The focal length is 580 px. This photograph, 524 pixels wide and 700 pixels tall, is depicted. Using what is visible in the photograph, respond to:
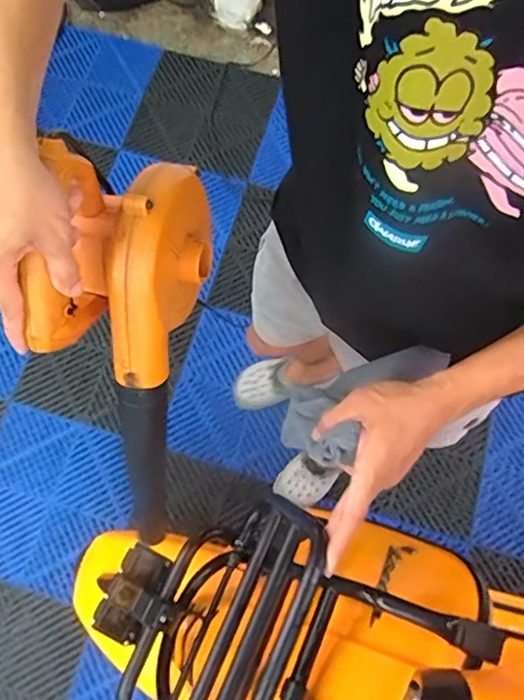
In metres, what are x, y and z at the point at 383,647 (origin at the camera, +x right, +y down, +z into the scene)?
(0.111, 0.273, 0.540)

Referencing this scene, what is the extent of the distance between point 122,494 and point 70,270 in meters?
1.08

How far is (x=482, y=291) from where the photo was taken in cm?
52.1

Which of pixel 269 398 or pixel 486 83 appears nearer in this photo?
pixel 486 83

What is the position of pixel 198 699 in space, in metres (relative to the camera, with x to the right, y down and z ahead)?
(-0.059, 0.324, 0.546)

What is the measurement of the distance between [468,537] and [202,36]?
162.9 centimetres

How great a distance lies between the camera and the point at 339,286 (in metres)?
0.61

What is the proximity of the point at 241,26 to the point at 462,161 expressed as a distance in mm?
1708

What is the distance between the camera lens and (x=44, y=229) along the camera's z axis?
41.3cm

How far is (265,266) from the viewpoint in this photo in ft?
2.62

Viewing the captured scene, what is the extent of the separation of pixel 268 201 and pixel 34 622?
122.4 centimetres

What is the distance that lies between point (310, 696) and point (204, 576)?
0.20 meters

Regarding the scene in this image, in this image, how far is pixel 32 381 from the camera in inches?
59.33

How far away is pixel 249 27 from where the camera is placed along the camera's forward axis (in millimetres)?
1824

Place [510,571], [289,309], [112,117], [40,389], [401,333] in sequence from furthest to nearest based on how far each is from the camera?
[112,117] > [40,389] > [510,571] > [289,309] > [401,333]

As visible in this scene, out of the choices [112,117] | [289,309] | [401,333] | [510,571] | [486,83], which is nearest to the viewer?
[486,83]

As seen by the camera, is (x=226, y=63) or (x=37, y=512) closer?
(x=37, y=512)

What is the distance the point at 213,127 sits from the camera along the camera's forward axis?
174.2 cm

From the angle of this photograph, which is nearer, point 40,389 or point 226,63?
point 40,389

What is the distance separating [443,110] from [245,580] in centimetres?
45.9

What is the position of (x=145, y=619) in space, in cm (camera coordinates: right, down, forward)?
(-11.5, 26.5, 57.6)

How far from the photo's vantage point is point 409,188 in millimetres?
380

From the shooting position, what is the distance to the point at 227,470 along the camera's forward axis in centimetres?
144.8
